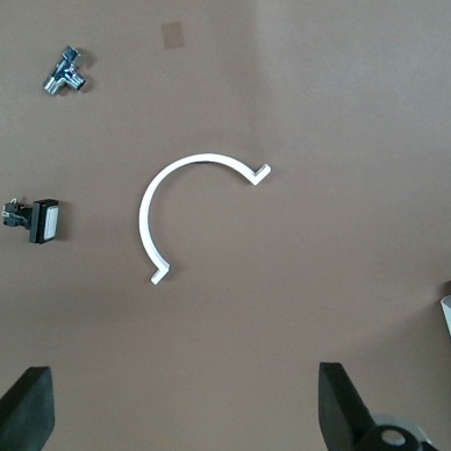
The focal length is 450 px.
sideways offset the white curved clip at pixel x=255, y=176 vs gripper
The side offset from the fingertips to the white curved clip at pixel x=255, y=176 works out to 5.6 cm right.
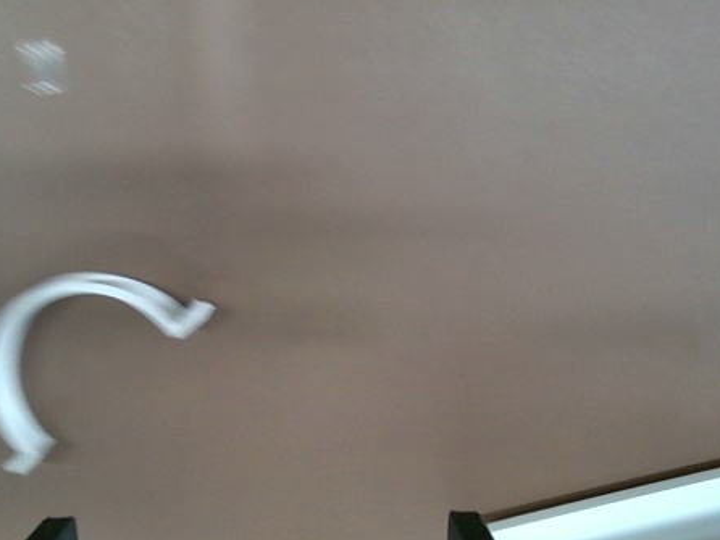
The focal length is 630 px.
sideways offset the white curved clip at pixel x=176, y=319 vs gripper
The side offset from the fingertips to the white curved clip at pixel x=176, y=319 works out to 8.3 cm left.
